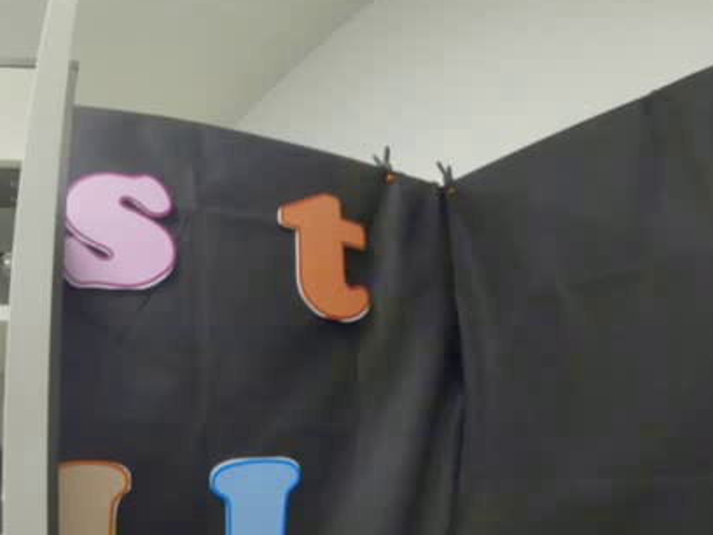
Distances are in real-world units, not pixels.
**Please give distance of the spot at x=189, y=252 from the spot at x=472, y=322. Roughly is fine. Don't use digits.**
five hundred forty-six millimetres

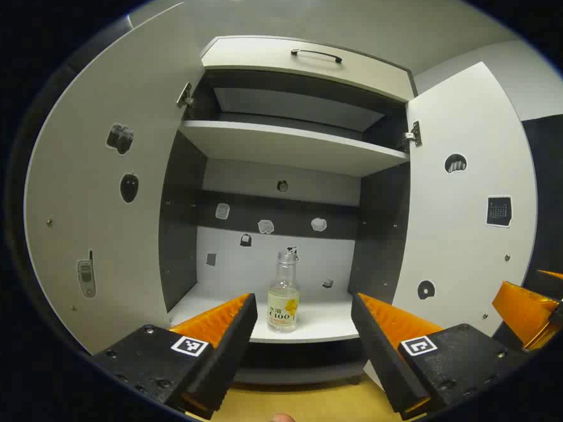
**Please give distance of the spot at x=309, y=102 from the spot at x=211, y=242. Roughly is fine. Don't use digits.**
five hundred three millimetres

